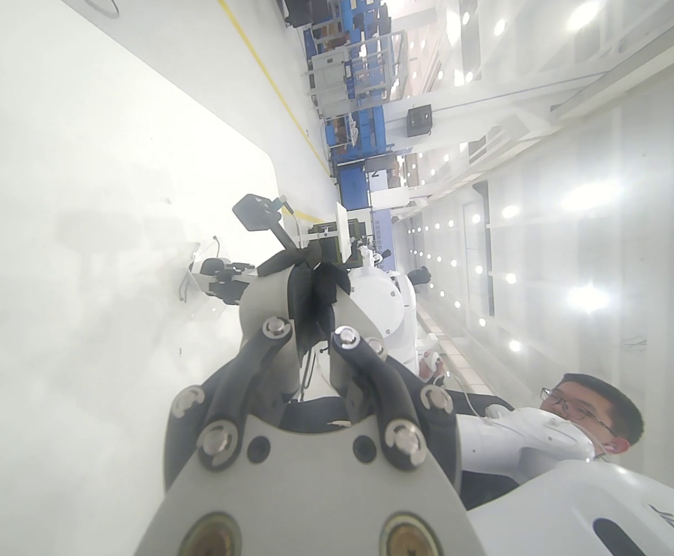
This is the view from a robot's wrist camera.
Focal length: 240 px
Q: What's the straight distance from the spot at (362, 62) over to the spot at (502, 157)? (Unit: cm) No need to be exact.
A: 305 centimeters
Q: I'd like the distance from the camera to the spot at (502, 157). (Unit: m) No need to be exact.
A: 4.76 meters
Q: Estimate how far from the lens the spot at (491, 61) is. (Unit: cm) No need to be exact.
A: 441 centimeters
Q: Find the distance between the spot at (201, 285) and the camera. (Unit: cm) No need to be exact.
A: 34 centimeters
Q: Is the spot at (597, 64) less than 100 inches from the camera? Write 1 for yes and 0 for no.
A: 0
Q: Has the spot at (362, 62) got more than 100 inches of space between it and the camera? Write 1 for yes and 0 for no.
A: 1
